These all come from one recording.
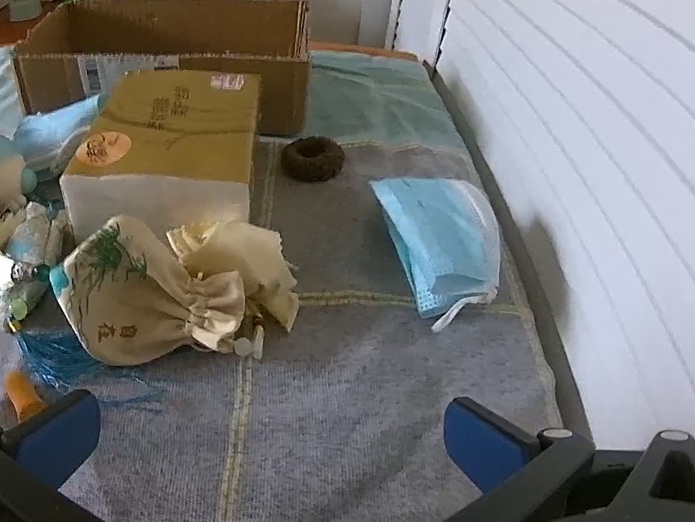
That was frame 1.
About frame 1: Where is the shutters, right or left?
right
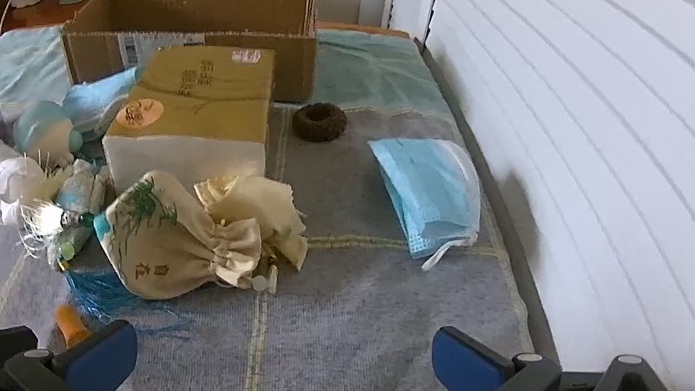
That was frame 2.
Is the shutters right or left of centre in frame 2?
right
